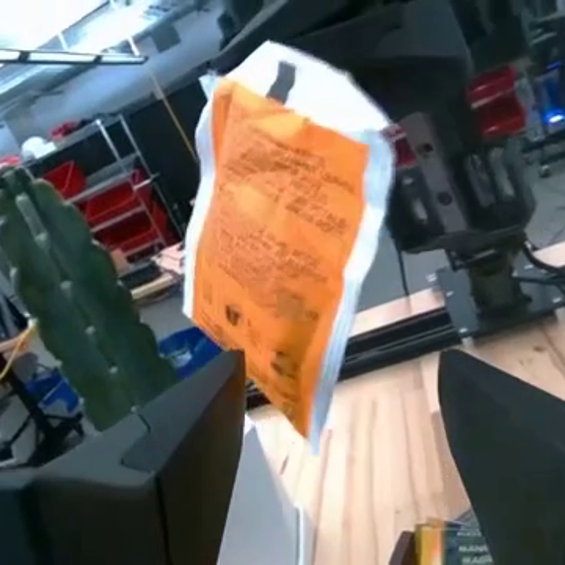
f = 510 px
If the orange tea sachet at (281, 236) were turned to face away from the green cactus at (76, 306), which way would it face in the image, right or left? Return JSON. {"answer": "right"}
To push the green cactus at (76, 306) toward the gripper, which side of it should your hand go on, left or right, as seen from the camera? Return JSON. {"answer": "left"}
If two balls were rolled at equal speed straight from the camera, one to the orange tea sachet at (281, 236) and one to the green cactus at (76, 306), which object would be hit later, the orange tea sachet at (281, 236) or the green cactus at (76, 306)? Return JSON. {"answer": "the green cactus"}
